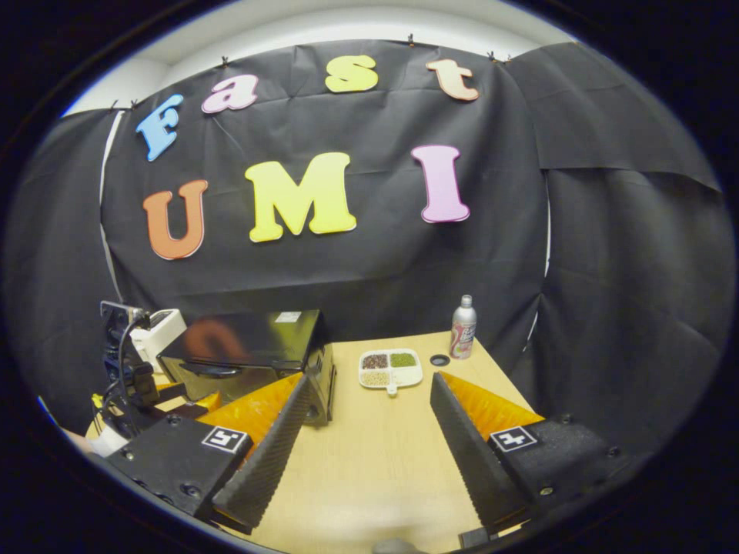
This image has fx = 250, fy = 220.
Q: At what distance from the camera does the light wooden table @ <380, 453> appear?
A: Roughly 33.1 cm from the viewpoint.
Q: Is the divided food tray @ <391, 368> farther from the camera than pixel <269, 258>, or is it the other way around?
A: I'd go with pixel <269, 258>.
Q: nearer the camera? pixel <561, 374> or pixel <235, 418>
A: Pixel <235, 418> is nearer the lens.
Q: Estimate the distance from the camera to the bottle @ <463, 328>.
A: Roughly 57.2 cm from the viewpoint.
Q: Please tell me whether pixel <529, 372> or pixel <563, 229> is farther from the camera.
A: Pixel <529, 372> is deeper.
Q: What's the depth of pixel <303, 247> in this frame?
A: It's about 72.5 cm away.
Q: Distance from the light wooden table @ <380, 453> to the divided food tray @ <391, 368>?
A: Around 26.1 cm.
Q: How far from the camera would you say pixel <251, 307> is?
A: I'd estimate 74.5 cm.
